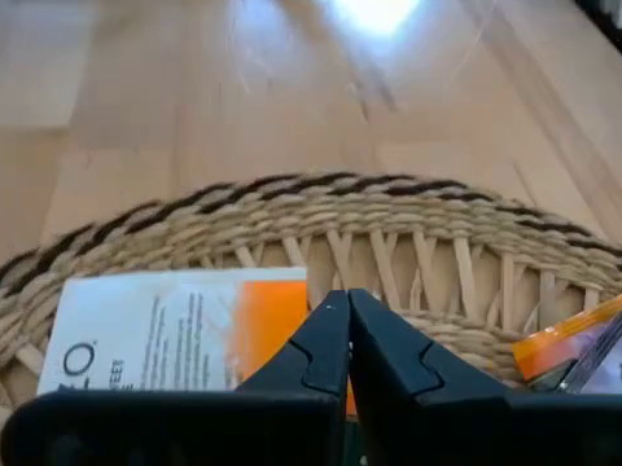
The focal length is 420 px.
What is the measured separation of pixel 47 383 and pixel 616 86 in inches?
12.35

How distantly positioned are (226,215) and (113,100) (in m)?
0.093

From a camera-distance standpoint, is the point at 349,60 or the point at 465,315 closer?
the point at 465,315

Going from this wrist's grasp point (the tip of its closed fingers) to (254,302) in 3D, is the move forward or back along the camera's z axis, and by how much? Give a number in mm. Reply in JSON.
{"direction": "forward", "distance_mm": 27}

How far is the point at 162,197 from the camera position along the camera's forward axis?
165 millimetres

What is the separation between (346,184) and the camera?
6.83 inches

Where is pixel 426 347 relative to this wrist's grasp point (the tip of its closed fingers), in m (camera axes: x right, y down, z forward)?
(0.010, -0.001, -0.038)

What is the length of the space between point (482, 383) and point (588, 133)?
210mm

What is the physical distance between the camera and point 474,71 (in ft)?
0.787

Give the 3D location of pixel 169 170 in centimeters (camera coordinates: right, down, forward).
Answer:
(-5.9, -2.6, 17.5)

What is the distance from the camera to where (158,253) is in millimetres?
151

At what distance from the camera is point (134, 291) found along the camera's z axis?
139 mm

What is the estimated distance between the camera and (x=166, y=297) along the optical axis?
0.453 feet

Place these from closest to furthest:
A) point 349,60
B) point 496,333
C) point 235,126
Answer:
1. point 496,333
2. point 235,126
3. point 349,60

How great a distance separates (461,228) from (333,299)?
0.090 m

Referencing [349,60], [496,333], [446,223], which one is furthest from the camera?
[349,60]

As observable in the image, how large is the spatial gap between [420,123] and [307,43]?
86mm

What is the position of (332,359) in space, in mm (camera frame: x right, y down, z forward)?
(3, 20, 67)

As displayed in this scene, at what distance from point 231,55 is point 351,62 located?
0.219 feet

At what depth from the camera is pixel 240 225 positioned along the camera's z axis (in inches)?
6.28

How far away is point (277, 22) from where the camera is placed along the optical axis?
25.3 centimetres

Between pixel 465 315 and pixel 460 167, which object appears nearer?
pixel 465 315

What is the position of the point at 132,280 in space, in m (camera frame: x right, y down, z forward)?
(-0.061, 0.016, 0.142)

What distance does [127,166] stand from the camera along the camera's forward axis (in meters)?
0.176

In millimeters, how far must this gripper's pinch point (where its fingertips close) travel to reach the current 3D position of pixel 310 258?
48

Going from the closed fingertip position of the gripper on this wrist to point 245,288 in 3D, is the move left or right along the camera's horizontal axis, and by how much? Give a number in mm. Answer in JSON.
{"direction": "left", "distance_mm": 32}

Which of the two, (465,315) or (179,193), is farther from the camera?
(179,193)
